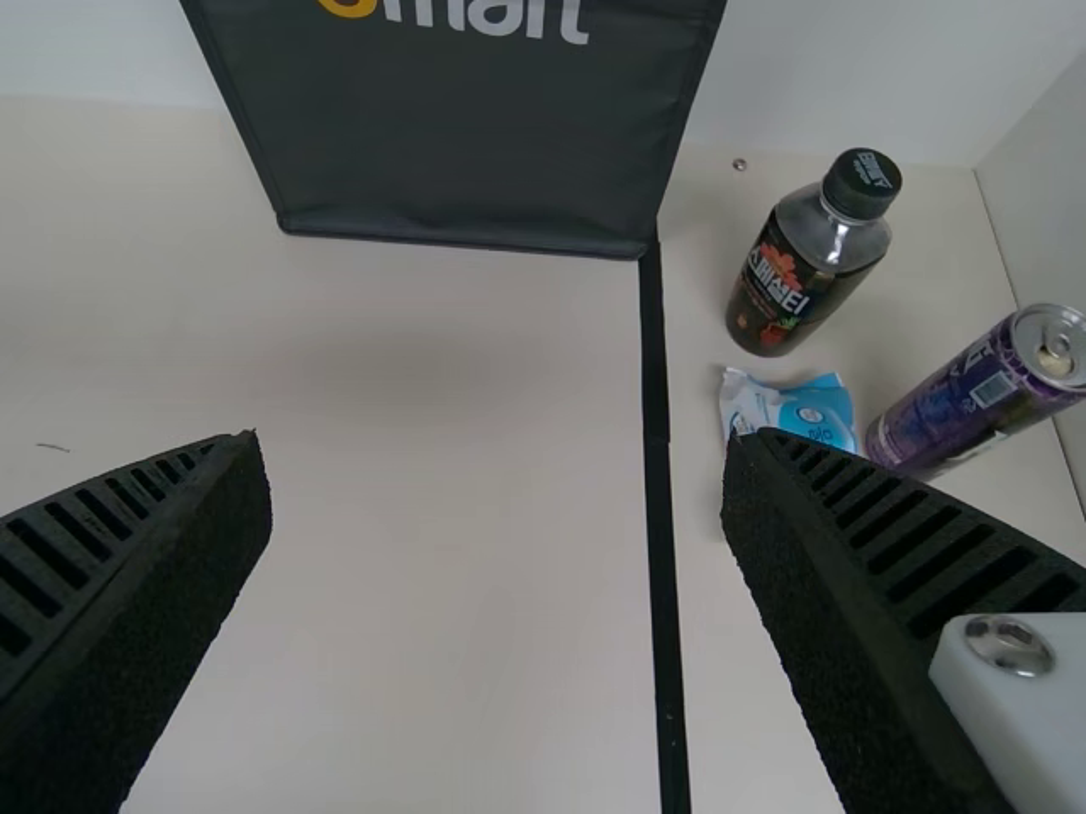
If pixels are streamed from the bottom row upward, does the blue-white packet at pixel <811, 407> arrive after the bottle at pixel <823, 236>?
no
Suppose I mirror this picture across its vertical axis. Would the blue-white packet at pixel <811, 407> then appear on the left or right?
left
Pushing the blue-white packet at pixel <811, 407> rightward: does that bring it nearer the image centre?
no
